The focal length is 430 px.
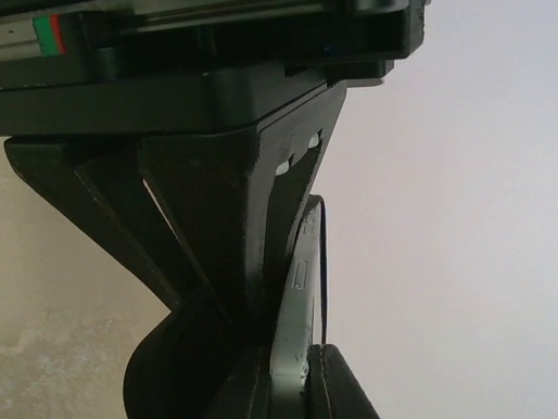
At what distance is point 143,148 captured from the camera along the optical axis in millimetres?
72

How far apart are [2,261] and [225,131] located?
281mm

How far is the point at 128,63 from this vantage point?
0.235 ft

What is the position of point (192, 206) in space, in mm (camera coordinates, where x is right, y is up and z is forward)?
(-15, 0, 77)

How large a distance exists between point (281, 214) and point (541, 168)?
0.450 m

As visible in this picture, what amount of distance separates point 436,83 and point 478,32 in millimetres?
71

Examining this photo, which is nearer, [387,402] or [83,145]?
[83,145]

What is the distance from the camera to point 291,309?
9.5cm

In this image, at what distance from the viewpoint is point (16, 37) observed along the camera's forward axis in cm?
7.2

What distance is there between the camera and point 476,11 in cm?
49.8

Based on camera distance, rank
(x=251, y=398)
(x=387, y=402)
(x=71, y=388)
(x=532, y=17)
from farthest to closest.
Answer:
1. (x=387, y=402)
2. (x=532, y=17)
3. (x=71, y=388)
4. (x=251, y=398)

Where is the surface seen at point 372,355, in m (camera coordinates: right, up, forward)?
(0.123, -0.192, 0.551)

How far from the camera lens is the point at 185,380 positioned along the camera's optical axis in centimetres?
8.4

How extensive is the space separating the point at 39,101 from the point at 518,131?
0.512 metres

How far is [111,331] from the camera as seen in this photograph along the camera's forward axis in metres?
0.344

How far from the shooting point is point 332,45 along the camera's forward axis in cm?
7.4

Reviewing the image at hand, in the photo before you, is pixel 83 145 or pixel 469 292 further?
pixel 469 292

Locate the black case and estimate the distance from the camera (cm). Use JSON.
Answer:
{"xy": [173, 379], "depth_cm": 8.2}
